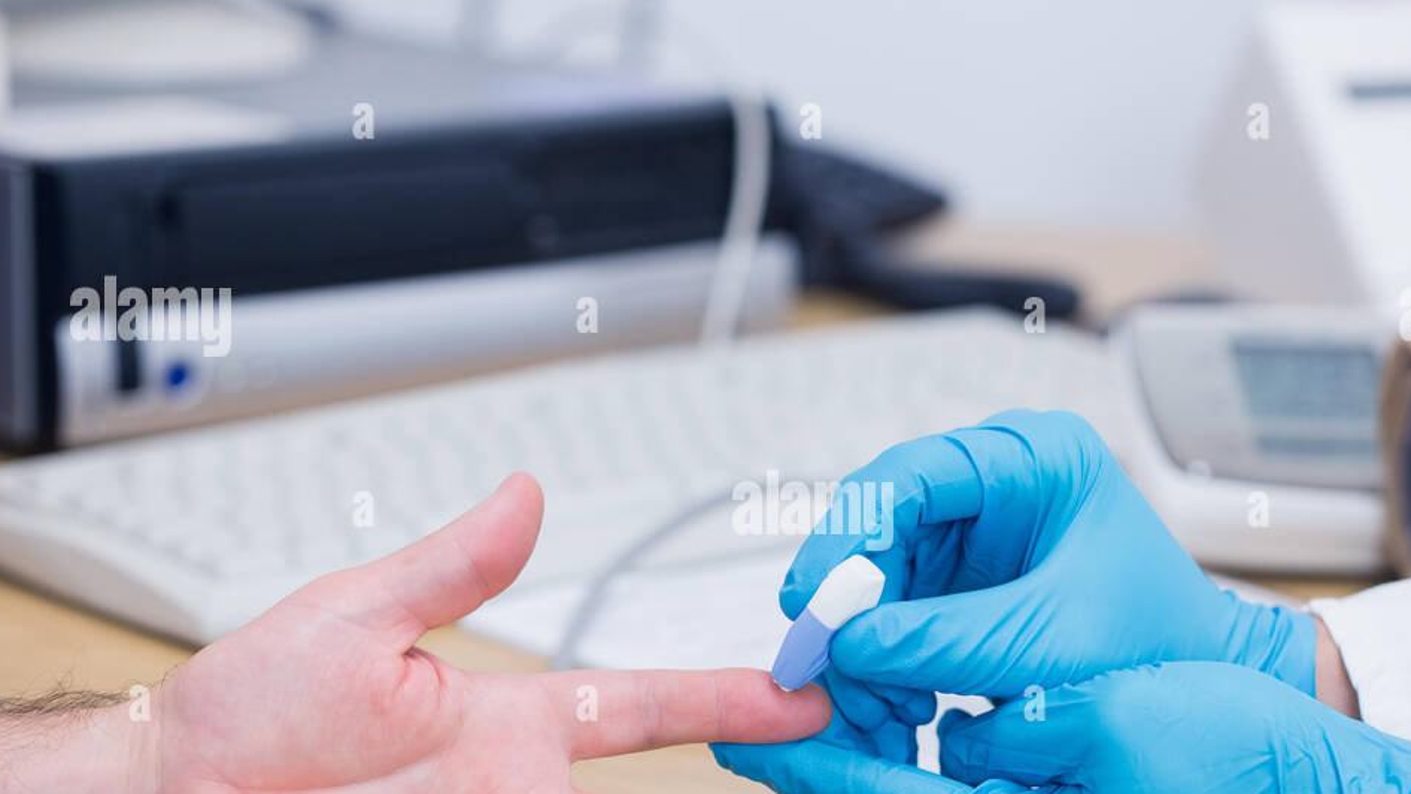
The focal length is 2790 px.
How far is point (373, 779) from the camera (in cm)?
70.7
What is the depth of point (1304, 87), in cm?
118.5
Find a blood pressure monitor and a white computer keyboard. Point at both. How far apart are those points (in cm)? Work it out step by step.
Blood pressure monitor: at (1259, 430), depth ≈ 94.5 cm
White computer keyboard: at (470, 435), depth ≈ 96.7 cm
Difference across the image ≈ 27.0 cm
Depth difference = 96.7 − 94.5 = 2.2 cm
Straight-line distance = √(difference across the image² + depth difference²) = √(27.0² + 2.2²) = 27.1 cm
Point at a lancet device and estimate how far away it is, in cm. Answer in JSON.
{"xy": [827, 620], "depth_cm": 69.9}
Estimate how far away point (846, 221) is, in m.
1.331
